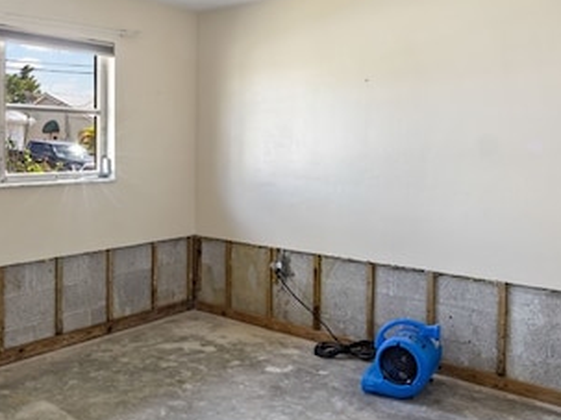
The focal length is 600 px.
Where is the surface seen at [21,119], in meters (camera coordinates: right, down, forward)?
(-1.83, -0.64, 4.07)

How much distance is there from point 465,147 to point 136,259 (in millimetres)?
2736

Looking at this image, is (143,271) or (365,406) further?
(143,271)

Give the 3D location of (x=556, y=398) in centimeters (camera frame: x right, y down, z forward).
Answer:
(162, 110, 375)

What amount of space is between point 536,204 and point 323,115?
1.64m

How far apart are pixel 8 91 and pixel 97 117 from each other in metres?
0.80

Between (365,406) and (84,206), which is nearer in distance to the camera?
(365,406)

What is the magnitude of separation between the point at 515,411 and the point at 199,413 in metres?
1.83

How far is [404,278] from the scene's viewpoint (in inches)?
170

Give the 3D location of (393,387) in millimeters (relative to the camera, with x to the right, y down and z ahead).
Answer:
(669, 1055, 3742)

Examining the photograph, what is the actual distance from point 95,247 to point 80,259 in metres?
0.15

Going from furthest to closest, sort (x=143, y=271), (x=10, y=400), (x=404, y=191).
(x=143, y=271) → (x=404, y=191) → (x=10, y=400)

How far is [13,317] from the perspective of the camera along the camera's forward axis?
4.12 meters

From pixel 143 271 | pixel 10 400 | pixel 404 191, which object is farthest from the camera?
pixel 143 271

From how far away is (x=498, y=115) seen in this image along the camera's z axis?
3.80 metres

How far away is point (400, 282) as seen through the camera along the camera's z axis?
171 inches

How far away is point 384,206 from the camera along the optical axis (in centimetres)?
435

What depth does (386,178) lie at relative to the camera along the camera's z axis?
4313mm

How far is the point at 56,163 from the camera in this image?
4.38 metres

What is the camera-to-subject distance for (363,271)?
451 cm

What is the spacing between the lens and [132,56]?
15.4 ft

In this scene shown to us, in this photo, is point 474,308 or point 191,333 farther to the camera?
point 191,333

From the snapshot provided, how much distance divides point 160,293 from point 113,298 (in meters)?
0.51
